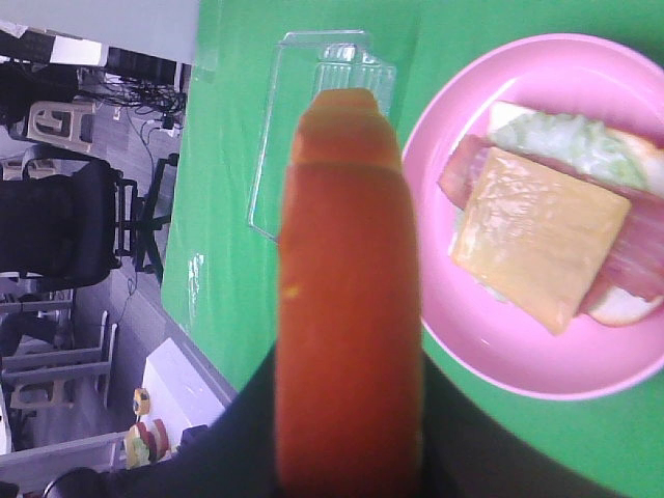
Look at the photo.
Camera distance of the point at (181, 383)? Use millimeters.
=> 1413mm.
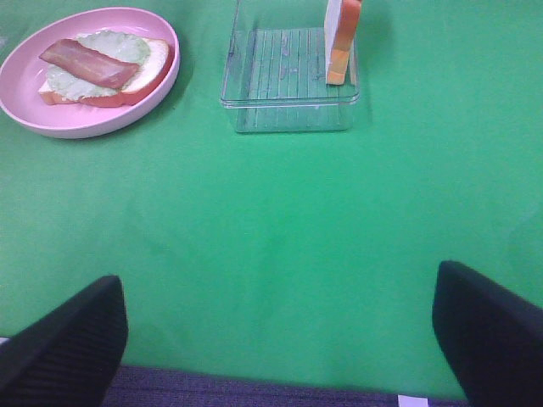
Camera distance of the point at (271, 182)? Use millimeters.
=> 394mm.
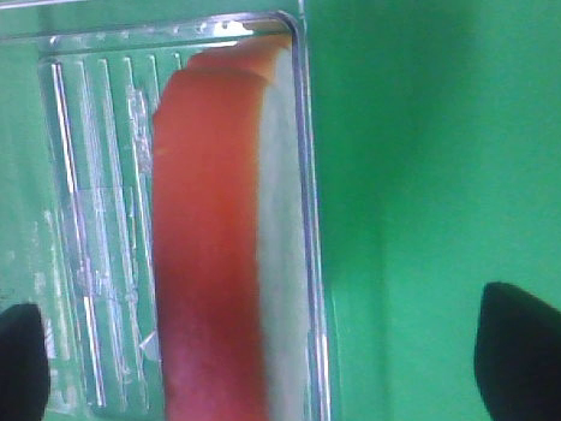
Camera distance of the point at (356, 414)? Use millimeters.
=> 261mm.
